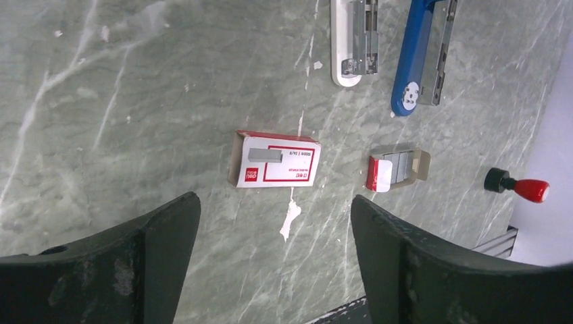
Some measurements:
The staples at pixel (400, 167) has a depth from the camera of 32cm.
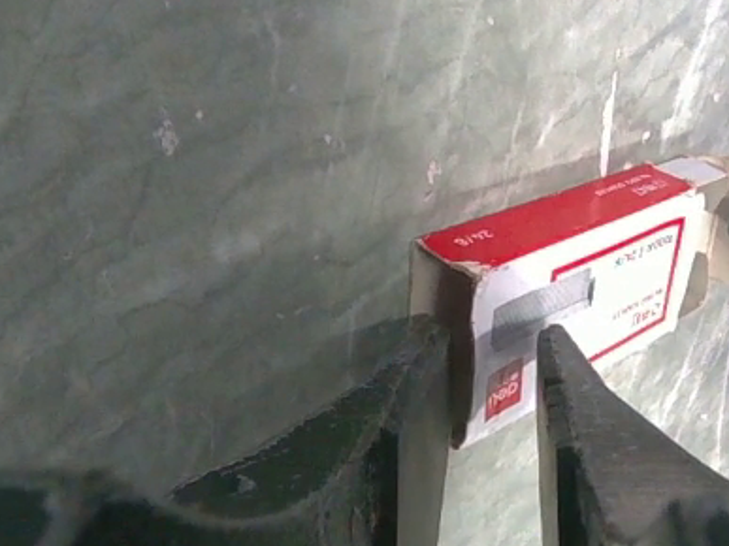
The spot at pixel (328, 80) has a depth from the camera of 12cm.
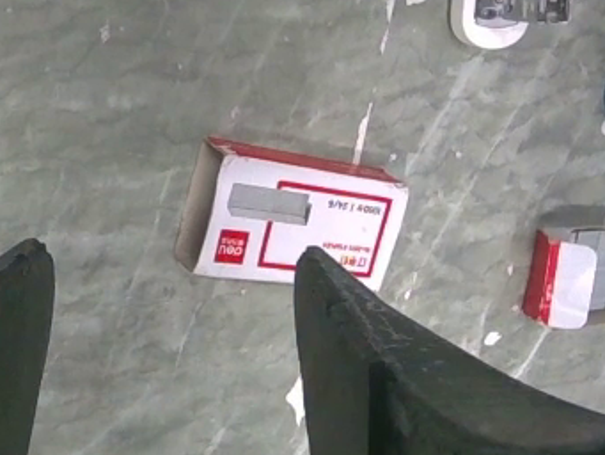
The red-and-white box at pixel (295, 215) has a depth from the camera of 23cm.
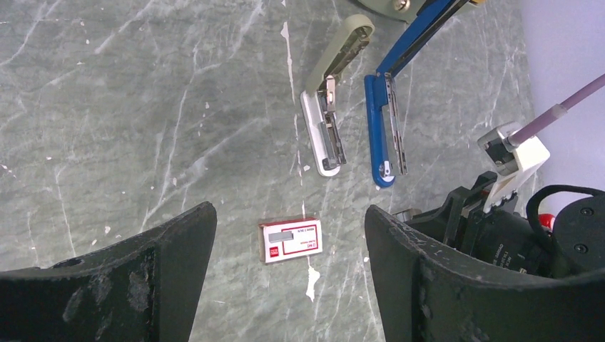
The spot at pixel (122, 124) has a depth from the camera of 27cm.
